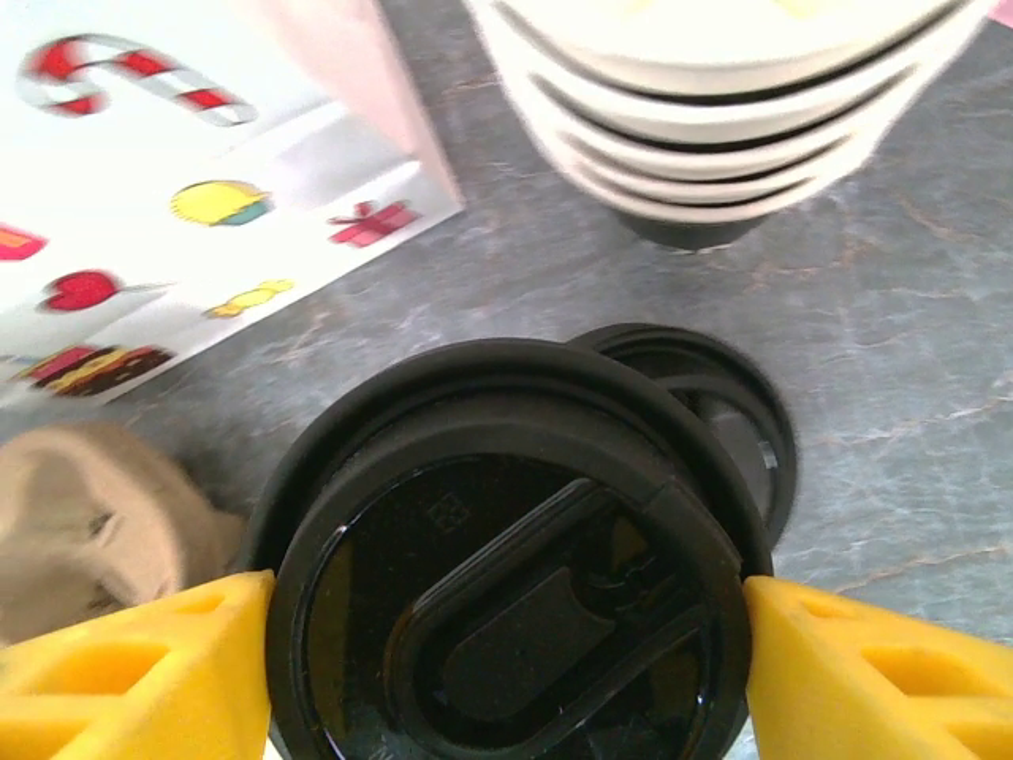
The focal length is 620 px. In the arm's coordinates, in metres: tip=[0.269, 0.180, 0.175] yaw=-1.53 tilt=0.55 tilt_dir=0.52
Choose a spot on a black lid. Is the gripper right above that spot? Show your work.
Black lid: at (507, 594)
Spot straight below the gripper: (515, 607)
Offset right in the image ≈ 0.000 m
Offset up in the image ≈ 0.005 m
Image right, in the arm's axes = (cos(yaw), sin(yaw)) = (cos(-1.53), sin(-1.53)) = (0.041, -0.999)
Image up, in the arm's axes = (-sin(yaw), cos(yaw)) = (0.999, 0.041)
Move = offset right · image right + offset up · image up = 0.000 · (0.041, -0.999) + 0.005 · (0.999, 0.041) = (0.005, 0.000) m
Target = tip + move = (0.269, 0.180) + (0.005, 0.000) = (0.274, 0.180) m
Distance to move = √(0.005² + 0.000²) = 0.005 m
Lined up (within 0.02 m)? 0.005 < 0.02, so yes
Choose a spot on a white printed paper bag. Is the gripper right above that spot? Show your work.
White printed paper bag: at (144, 176)
Spot straight below the gripper: (515, 607)
Offset right in the image ≈ -0.107 m
Offset up in the image ≈ 0.087 m
Image right, in the arm's axes = (cos(yaw), sin(yaw)) = (cos(-1.53), sin(-1.53)) = (0.041, -0.999)
Image up, in the arm's axes = (-sin(yaw), cos(yaw)) = (0.999, 0.041)
Move = offset right · image right + offset up · image up = -0.107 · (0.041, -0.999) + 0.087 · (0.999, 0.041) = (0.083, 0.110) m
Target = tip + move = (0.269, 0.180) + (0.083, 0.110) = (0.352, 0.290) m
Distance to move = √(0.083² + 0.110²) = 0.138 m
Lined up (within 0.02 m)? 0.138 ≥ 0.02, so no
